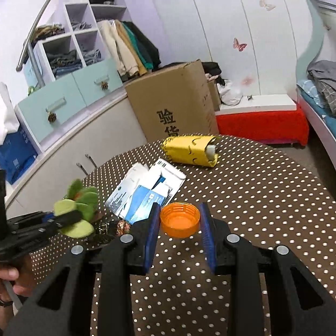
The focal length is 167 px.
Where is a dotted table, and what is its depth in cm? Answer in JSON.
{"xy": [260, 215], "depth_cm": 17.9}
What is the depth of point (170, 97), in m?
0.906
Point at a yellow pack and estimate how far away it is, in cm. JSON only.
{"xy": [191, 149], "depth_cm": 25.8}
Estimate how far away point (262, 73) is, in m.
1.180
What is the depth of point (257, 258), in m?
0.065
